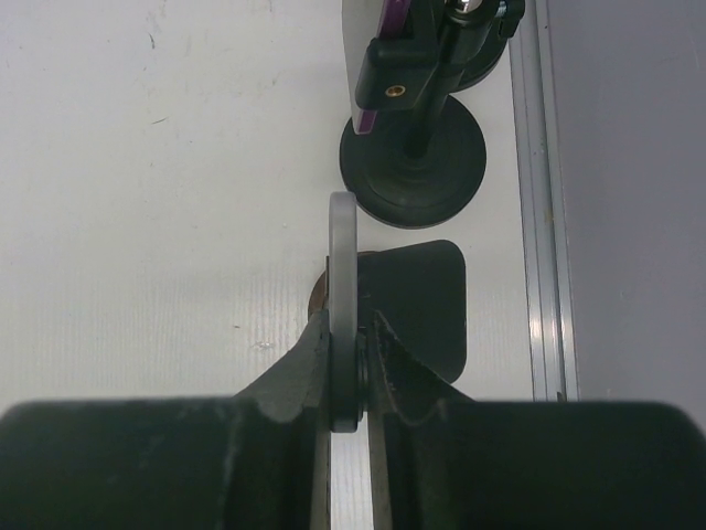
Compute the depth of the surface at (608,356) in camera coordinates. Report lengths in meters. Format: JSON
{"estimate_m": 0.317}
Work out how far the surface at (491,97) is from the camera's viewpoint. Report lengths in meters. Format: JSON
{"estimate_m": 0.342}
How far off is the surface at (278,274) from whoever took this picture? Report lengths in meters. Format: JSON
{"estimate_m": 0.324}
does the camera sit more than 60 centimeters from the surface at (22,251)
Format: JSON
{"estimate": false}
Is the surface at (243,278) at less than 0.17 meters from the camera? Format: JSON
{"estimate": false}
